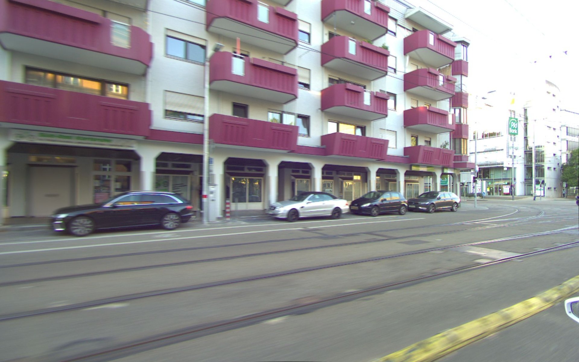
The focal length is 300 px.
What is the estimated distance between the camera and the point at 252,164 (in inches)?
806

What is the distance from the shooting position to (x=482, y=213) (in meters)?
18.4

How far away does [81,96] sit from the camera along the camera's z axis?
10754 millimetres

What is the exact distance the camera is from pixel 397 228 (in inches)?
443

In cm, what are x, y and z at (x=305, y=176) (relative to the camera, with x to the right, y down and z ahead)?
(103, -48, 2263)

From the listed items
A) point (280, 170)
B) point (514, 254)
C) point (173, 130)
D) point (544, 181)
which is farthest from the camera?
point (544, 181)

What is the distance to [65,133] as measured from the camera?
11.6 metres

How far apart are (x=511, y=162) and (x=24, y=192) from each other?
84.3 metres

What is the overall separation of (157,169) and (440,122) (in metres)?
20.7

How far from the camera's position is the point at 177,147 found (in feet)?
45.7

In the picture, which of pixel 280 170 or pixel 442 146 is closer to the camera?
pixel 280 170

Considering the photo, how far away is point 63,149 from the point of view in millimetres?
14720

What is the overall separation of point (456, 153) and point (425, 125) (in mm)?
5979

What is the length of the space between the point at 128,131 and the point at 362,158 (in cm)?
1453

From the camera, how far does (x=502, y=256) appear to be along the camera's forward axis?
653cm

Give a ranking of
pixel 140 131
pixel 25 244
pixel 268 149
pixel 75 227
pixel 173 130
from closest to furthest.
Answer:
pixel 25 244 < pixel 75 227 < pixel 140 131 < pixel 173 130 < pixel 268 149

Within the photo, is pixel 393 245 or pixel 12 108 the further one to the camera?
pixel 12 108

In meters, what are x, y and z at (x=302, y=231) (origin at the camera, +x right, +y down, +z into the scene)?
(0.37, 1.63, 10.41)

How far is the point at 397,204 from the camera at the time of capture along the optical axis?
19.2m

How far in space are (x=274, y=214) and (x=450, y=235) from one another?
780cm

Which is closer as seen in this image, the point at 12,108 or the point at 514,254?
the point at 514,254

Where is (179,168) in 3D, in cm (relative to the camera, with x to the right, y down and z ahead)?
(-674, -83, 1783)

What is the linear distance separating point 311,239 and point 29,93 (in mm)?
10476
